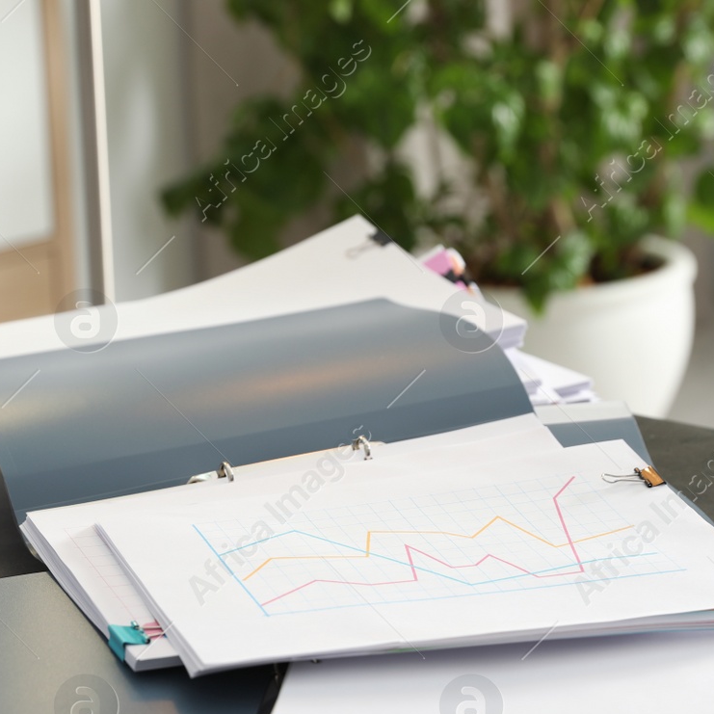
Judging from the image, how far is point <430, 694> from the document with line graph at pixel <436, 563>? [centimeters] 11.6 cm
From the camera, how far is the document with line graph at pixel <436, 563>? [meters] 1.190 m
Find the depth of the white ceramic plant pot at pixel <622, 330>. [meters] 3.073 m
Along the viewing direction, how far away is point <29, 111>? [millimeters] 2893 mm
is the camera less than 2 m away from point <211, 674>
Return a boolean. True
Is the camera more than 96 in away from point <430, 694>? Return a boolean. False
